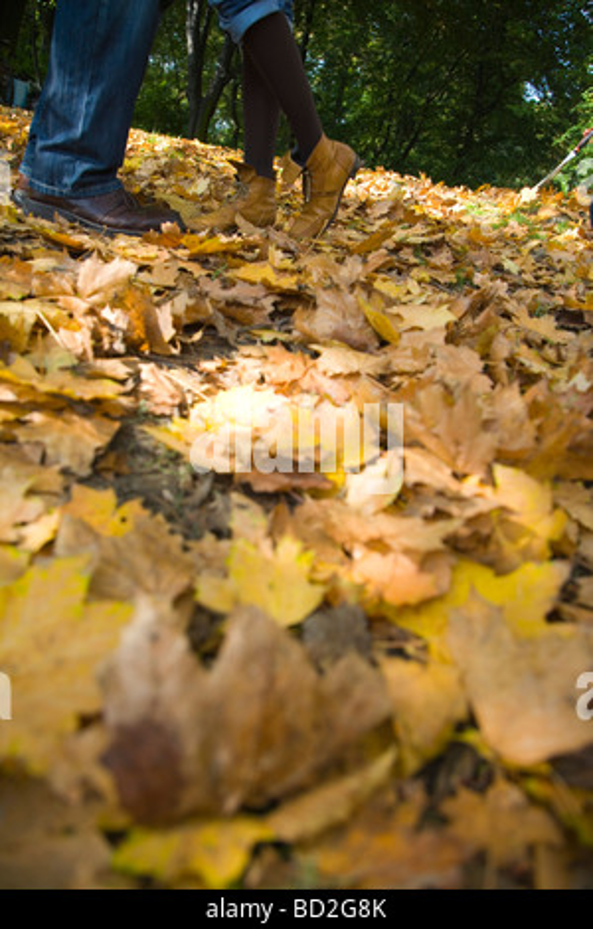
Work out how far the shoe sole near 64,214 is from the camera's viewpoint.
38.4 in.

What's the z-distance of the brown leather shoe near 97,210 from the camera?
38.0 in.

